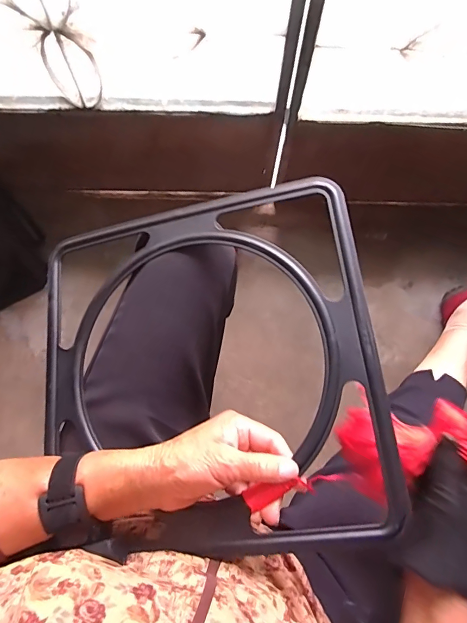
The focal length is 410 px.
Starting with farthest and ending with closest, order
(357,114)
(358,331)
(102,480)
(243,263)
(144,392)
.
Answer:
1. (243,263)
2. (357,114)
3. (144,392)
4. (358,331)
5. (102,480)

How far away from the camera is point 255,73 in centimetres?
69.8

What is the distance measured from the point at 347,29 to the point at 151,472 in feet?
2.105

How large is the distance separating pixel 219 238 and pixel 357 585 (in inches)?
14.36

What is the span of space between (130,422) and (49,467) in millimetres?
90

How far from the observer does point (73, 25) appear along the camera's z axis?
0.612m

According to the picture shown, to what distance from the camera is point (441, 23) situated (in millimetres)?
584

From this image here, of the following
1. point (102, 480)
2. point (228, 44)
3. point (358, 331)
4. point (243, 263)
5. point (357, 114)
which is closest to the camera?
point (102, 480)

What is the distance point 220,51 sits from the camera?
0.665m

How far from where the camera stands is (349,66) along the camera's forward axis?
650mm

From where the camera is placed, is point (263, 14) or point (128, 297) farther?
point (263, 14)

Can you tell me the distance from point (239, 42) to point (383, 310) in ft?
1.992

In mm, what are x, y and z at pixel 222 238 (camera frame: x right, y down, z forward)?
(-11, -72, 408)

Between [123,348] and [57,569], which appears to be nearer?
[57,569]

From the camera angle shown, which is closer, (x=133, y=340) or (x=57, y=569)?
(x=57, y=569)

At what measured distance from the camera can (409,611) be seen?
354mm

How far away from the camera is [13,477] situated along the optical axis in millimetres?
329

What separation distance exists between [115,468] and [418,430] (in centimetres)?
28.4

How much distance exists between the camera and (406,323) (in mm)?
930

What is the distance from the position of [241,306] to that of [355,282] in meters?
0.567

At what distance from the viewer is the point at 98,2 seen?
591mm

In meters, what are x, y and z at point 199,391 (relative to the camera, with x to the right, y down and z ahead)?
(-0.036, 0.085, 0.432)

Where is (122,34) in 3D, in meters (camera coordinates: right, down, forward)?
(-0.170, -0.425, 0.636)
